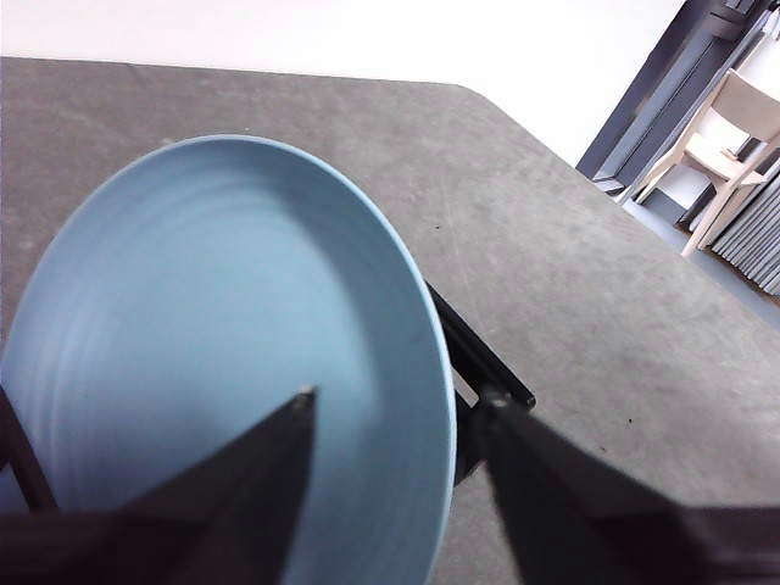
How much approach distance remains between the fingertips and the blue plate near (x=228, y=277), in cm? 8.0 centimetres.
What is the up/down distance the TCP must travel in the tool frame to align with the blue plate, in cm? Up 0.5 centimetres.
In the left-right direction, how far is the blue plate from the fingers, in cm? Left 6.3 centimetres.
